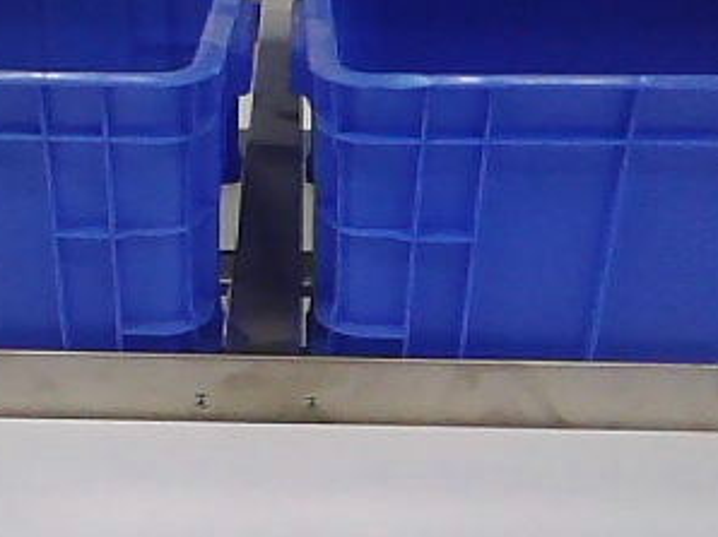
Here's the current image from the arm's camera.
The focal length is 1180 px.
**Question:** Give the 3D distance separating the spot at (545, 326) and the spot at (442, 51). Report lengths in cm.
**Answer:** 27.3

**Question:** Taking 40 cm as the threshold, is the spot at (442, 51) beyond it from the camera? Yes or no?
**Answer:** Yes.

**Question:** What is the distance between the camera and the spot at (463, 213)? Report lengths in cm.
**Answer:** 55.2

**Question:** I'd like the distance from the camera to the spot at (637, 251). Report lengths in cm.
**Answer:** 56.1

